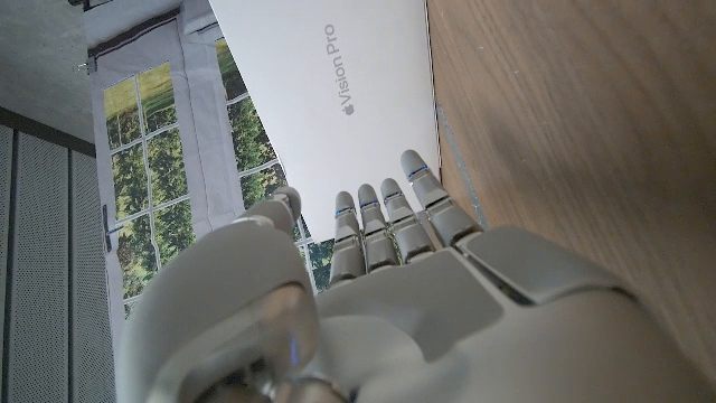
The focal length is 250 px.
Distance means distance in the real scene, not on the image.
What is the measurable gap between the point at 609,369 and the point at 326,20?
286 mm

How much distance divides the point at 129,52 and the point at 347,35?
85.5 cm

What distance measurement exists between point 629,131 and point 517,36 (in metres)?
0.08

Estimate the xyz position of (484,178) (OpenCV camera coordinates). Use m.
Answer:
(0.124, -0.025, 0.232)

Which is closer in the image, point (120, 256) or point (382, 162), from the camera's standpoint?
point (382, 162)

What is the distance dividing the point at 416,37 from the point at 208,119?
0.61m

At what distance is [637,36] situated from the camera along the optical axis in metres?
0.09

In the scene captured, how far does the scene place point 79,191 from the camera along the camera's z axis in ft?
4.15

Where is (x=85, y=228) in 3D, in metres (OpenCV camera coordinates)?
(-1.296, 0.093, 1.209)

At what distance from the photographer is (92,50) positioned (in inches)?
29.79

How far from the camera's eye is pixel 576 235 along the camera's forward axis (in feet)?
0.47

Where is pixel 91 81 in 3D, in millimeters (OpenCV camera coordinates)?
(-780, -348, 743)

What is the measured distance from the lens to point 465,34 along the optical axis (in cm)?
19.5

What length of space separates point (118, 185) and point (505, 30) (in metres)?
0.91

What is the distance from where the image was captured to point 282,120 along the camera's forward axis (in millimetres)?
285

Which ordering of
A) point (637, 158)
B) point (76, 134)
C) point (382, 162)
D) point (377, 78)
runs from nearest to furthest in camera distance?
point (637, 158), point (377, 78), point (382, 162), point (76, 134)

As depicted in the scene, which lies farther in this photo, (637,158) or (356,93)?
(356,93)

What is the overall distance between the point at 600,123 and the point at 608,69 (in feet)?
0.07

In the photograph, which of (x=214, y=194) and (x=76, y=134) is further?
(x=76, y=134)

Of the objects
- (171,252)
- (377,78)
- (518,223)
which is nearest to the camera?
(518,223)

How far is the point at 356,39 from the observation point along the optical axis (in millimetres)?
254

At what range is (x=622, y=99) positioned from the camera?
0.10 m

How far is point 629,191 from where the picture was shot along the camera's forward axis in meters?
0.11
